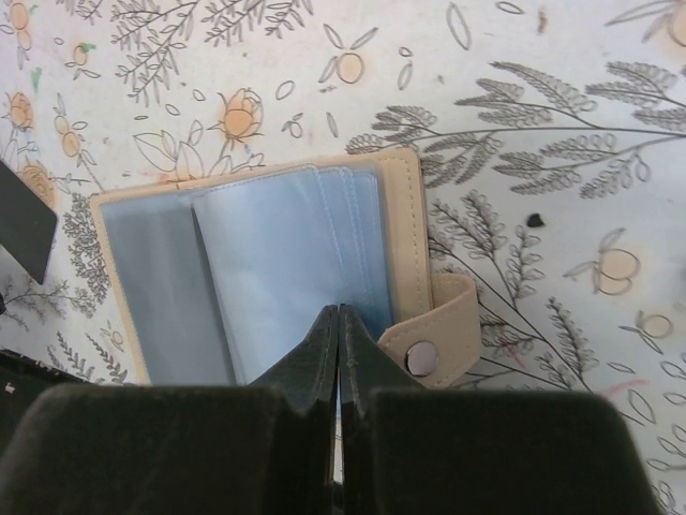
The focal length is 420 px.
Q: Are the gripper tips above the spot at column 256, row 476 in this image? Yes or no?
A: Yes
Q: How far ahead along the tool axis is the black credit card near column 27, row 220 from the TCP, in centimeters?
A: 8.8
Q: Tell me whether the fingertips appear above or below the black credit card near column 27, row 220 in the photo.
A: Below
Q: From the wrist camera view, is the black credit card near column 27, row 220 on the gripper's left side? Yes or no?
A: Yes
